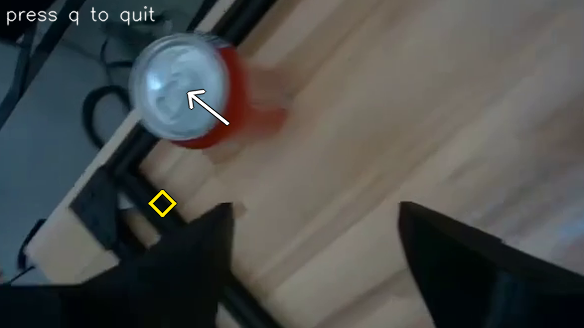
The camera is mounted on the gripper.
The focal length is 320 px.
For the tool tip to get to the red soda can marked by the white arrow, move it 59 millimetres to the left, 32 millimetres up and 71 millimetres forward.
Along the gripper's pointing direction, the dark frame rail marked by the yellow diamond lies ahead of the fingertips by 176 millimetres.
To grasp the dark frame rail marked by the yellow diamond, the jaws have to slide left.
